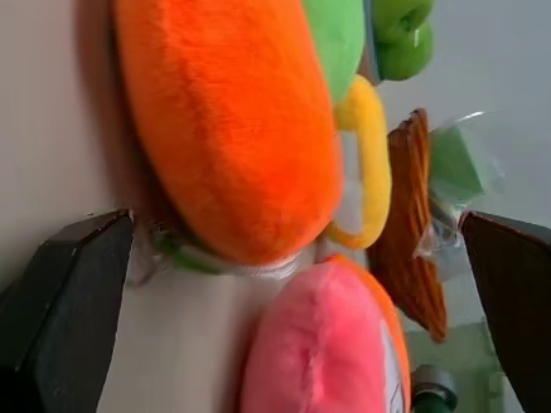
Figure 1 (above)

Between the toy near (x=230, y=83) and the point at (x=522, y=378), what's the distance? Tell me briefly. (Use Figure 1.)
I'd say 74 mm.
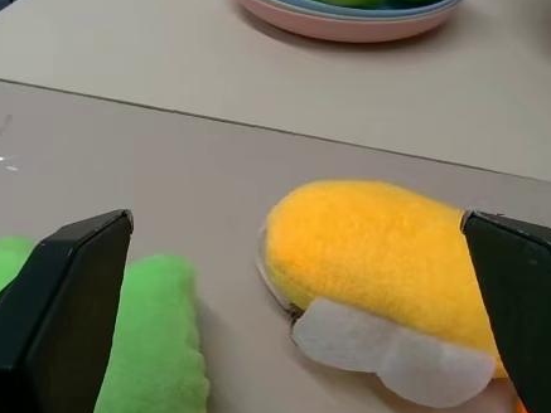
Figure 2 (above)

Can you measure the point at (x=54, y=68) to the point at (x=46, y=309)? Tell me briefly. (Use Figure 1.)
My estimate is 50 mm.
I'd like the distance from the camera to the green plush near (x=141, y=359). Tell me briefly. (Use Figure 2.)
About 133 mm from the camera.
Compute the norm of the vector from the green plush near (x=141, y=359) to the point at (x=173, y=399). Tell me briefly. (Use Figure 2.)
Approximately 14 mm.
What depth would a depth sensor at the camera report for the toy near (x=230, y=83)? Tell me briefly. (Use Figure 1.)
98 mm or so.
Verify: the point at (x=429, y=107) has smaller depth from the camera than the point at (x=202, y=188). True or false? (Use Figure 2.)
False.
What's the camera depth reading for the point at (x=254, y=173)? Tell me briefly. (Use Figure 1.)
102 mm, roughly.
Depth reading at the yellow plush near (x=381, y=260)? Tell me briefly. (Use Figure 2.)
158 mm, roughly.
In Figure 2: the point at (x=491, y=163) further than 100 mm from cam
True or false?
True.
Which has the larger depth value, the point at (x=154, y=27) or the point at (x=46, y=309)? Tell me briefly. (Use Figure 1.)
My answer is the point at (x=154, y=27).
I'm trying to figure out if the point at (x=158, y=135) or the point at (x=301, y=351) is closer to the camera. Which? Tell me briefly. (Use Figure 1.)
Pretty sure it's the point at (x=158, y=135).
